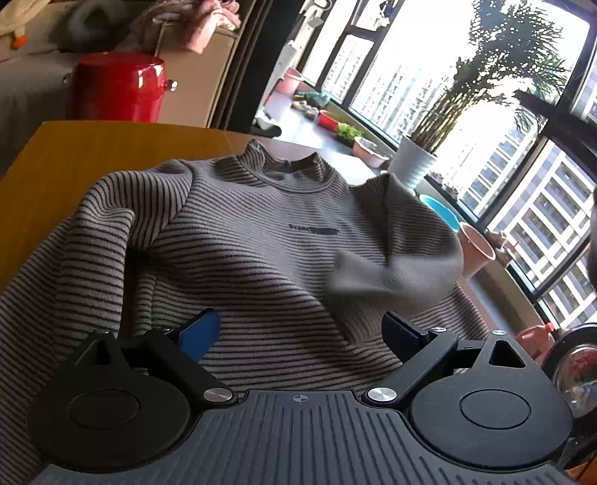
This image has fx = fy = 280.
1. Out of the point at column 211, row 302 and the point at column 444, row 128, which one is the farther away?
point at column 444, row 128
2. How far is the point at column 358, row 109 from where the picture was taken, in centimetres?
276.6
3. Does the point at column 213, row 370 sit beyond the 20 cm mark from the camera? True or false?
False
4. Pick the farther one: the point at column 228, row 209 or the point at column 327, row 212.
point at column 327, row 212
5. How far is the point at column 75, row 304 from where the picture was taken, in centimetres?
8.9
